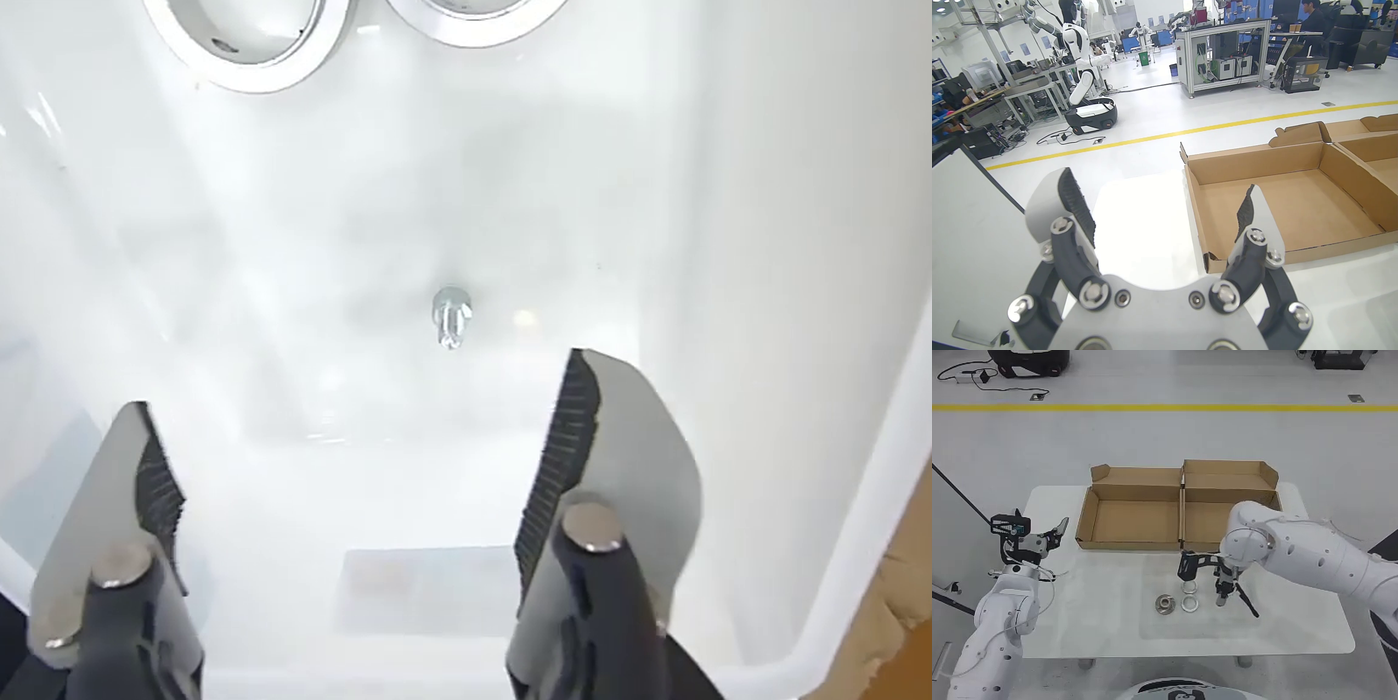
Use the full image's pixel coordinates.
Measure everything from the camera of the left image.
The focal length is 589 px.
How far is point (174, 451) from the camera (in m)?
0.249
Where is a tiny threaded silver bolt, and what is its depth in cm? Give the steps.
Location: (448, 314)
Edge pixels: (451, 286), (451, 348)
Apparent size = 348 − 286 = 62 px
Actual size ≈ 2.0 cm
Depth = focal length × actual size ÷ apparent size = 589 × 2.0 ÷ 62 = 19.0 cm
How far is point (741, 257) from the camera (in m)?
0.166
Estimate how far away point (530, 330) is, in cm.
19.3
